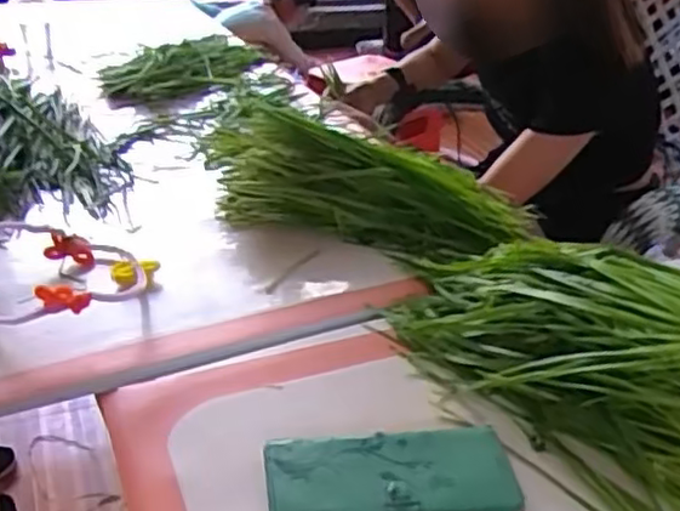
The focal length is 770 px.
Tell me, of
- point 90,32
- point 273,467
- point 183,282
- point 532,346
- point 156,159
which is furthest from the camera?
point 90,32

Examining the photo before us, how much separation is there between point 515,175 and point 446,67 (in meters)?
0.368

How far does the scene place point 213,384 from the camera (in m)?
0.599

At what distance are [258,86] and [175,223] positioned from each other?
36.6cm

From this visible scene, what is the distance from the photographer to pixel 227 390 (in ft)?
1.945

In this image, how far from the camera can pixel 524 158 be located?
3.840 feet

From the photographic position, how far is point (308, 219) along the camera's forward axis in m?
0.790

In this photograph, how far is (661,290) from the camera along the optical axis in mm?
542

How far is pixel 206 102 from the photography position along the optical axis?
109.4cm

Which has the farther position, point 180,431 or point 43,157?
point 43,157

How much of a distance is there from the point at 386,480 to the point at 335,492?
3.5 cm

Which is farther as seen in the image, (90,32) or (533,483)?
(90,32)

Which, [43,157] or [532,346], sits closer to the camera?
[532,346]

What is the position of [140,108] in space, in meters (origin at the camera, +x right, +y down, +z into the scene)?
(-0.274, -0.201, 1.062)

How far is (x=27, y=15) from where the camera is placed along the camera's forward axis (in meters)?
1.278

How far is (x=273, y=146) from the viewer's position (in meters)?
0.810

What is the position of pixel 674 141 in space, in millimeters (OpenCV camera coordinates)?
(647, -220, 1526)

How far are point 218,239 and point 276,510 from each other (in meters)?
0.424

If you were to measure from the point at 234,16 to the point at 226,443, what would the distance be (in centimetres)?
246.8

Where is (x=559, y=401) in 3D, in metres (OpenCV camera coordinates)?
(0.158, 0.105, 0.558)

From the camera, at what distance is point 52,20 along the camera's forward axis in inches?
52.11

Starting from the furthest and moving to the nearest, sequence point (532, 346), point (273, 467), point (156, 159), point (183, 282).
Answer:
point (156, 159) → point (183, 282) → point (532, 346) → point (273, 467)

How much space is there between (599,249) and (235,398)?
30.8 cm
